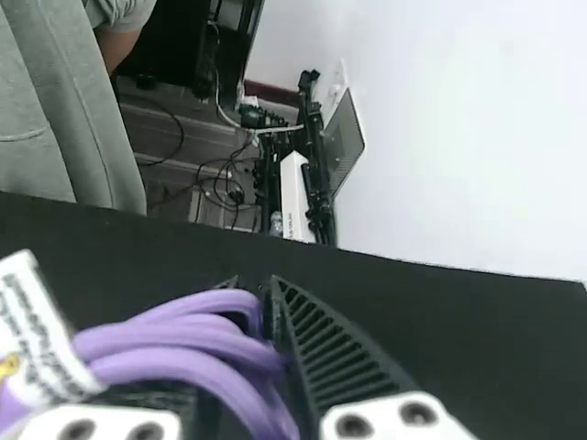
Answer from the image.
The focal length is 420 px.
<question>Point (74,263) and point (358,286): distance, in mm? Number only.</question>
<answer>220</answer>
<question>Point (358,286) is how far from the camera, in mm? Number only.</question>
<answer>349</answer>
<question>Can you measure point (376,187) to point (357,313), in mm? Number only.</question>
<answer>515</answer>
